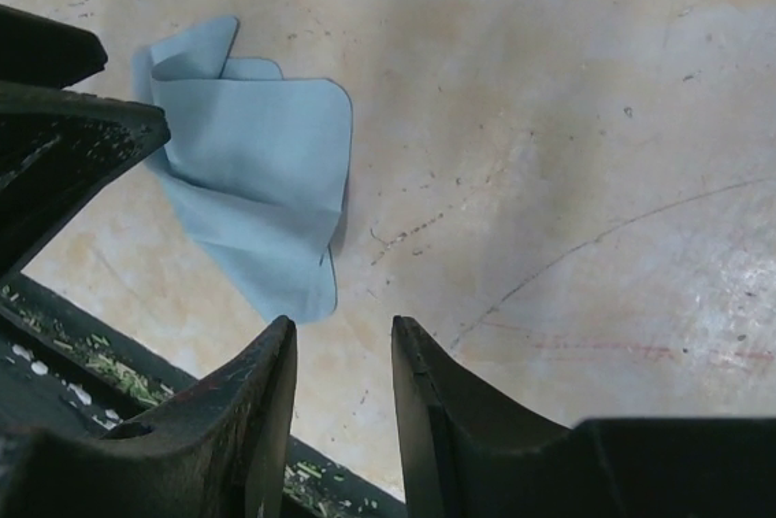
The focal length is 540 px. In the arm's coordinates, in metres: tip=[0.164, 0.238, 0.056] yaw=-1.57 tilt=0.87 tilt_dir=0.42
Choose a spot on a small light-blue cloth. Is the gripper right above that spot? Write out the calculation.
Small light-blue cloth: at (252, 166)
Where the gripper would land: (405, 298)
Offset right in the image ≈ -0.063 m
Offset up in the image ≈ 0.047 m
Image right, in the arm's axes = (cos(yaw), sin(yaw)) = (cos(-1.57), sin(-1.57)) = (0.001, -1.000)
Image up, in the arm's axes = (-sin(yaw), cos(yaw)) = (1.000, 0.001)
Move = offset right × image right + offset up × image up = -0.063 × (0.001, -1.000) + 0.047 × (1.000, 0.001) = (0.047, 0.063) m
Target = tip + move = (0.164, 0.238) + (0.047, 0.063) = (0.211, 0.301) m
Distance to move = √(0.047² + 0.063²) = 0.079 m
Lined up (within 0.02 m)? 0.079 ≥ 0.02, so no
